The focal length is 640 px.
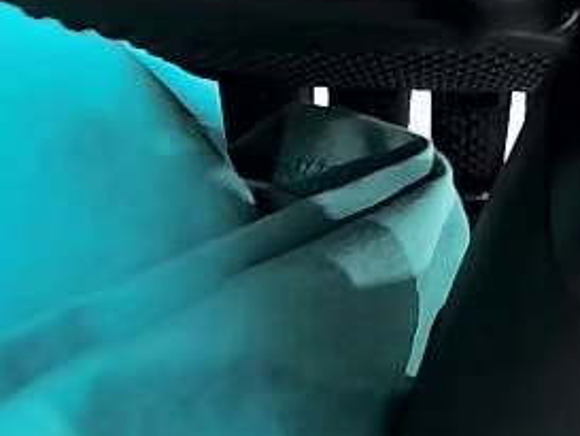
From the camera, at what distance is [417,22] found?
6.0 cm

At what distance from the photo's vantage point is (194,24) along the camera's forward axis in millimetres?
68

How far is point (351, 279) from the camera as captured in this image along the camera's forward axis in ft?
0.278

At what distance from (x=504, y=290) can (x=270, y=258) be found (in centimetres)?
3.6

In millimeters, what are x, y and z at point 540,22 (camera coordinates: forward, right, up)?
(56, 23, 18)

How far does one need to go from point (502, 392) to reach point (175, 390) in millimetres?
40

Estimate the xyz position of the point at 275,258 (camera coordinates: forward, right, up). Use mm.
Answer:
(89, -2, -6)

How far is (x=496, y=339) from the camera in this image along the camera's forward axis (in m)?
0.064

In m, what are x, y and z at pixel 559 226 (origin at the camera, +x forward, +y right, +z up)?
(0.055, 0.024, -0.001)

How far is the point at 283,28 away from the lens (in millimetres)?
66

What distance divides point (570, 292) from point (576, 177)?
1.1 cm

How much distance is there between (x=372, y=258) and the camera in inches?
3.43

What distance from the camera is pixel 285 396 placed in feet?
0.268

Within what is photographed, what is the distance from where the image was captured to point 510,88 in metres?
0.076

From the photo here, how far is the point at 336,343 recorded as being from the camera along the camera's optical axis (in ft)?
0.271

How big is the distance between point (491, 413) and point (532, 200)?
0.93 inches

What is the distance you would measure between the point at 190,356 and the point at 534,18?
57mm
